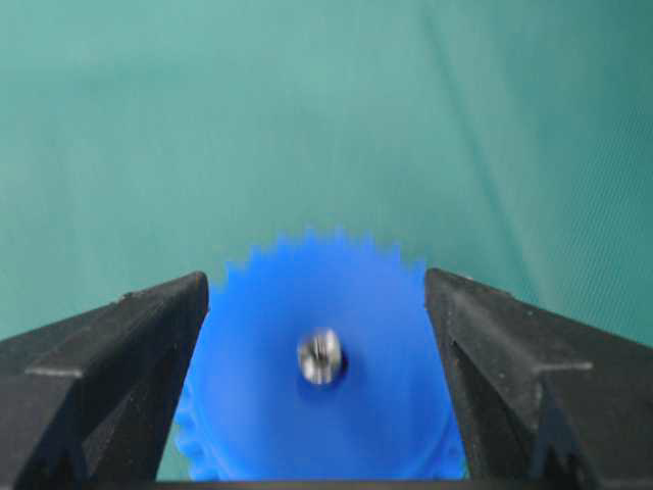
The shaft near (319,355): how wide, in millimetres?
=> 11 mm.
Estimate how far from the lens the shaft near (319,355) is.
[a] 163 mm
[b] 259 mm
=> a
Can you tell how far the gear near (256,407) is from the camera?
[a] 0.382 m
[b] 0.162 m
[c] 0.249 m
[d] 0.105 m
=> b
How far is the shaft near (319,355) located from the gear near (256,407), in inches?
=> 0.8 in.
